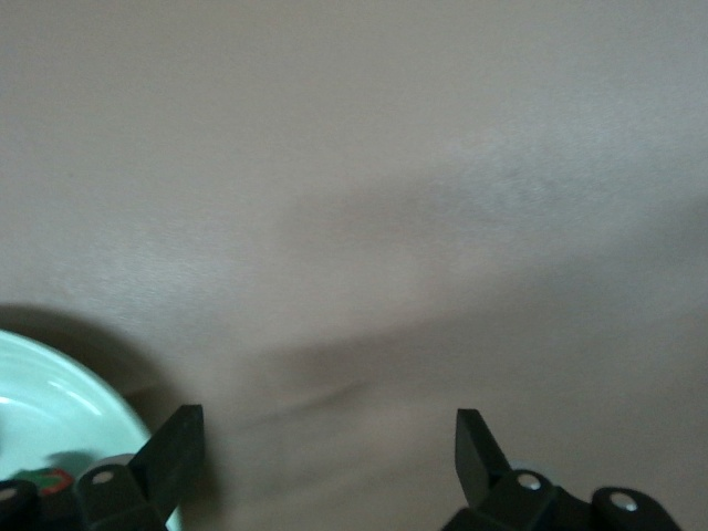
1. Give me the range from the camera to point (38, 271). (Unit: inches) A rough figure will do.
roughly 8 inches
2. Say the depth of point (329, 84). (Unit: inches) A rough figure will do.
roughly 8 inches
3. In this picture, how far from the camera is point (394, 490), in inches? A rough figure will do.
roughly 8 inches
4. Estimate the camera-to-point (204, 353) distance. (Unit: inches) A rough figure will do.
roughly 8 inches
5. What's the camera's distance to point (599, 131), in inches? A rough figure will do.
roughly 8 inches
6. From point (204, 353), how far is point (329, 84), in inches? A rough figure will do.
roughly 6 inches
